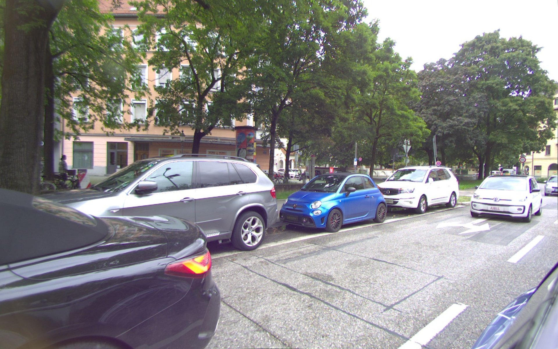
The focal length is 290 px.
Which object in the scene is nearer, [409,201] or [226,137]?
[409,201]

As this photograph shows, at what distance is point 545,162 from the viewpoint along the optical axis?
6679cm

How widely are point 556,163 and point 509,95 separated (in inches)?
2588

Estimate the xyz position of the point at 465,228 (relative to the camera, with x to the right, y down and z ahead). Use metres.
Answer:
(5.10, 1.48, 7.74)

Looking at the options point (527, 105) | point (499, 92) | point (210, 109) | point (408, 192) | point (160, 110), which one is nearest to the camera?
point (408, 192)

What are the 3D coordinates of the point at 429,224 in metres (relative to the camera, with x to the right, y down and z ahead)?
(4.46, 1.49, 8.35)

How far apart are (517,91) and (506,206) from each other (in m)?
29.5

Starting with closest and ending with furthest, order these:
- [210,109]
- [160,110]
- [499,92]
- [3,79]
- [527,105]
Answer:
[3,79] → [210,109] → [160,110] → [527,105] → [499,92]

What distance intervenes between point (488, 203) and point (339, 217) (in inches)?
229

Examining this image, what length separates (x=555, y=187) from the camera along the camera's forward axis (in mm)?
20651

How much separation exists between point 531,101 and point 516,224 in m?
27.1

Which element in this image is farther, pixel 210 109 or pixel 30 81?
pixel 210 109

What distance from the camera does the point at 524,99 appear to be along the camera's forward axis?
27.8m

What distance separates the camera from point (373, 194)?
8481mm

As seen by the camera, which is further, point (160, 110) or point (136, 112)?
point (136, 112)

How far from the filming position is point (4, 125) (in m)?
7.60

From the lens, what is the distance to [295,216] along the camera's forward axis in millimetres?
7288

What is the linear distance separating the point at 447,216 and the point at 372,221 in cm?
324

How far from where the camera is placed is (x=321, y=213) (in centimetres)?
703

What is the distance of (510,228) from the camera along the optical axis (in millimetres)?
7946

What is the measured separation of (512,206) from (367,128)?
11.3 meters

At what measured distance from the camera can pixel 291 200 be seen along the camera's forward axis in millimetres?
7755

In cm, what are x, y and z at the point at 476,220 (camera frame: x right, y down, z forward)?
(644, 151, 924)
